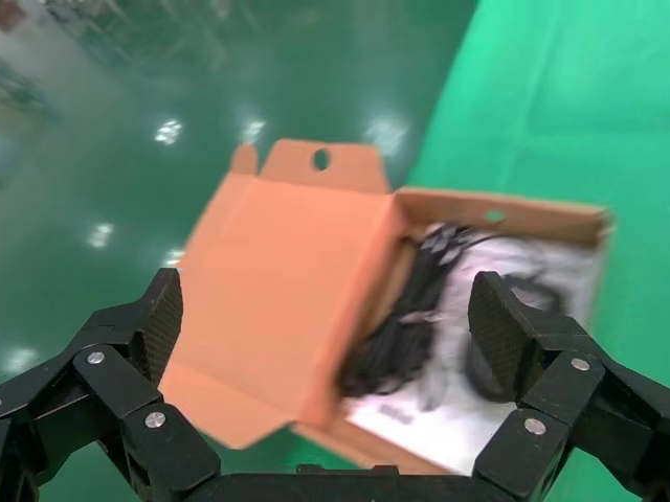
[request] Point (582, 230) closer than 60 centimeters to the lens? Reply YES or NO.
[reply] YES
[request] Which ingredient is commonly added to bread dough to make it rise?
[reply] Yeast.
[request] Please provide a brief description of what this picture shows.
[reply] The picture shows a robotic gripper positioned above an open cardboard box that holds a bundle of black cable and other items, resting on a green surface beside a shiny green floor.
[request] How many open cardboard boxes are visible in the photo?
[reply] One box.
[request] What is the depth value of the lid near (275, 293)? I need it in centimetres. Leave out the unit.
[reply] 45.0
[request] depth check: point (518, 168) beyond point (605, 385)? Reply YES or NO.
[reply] YES
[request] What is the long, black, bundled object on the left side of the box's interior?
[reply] It is a bundled black cable.
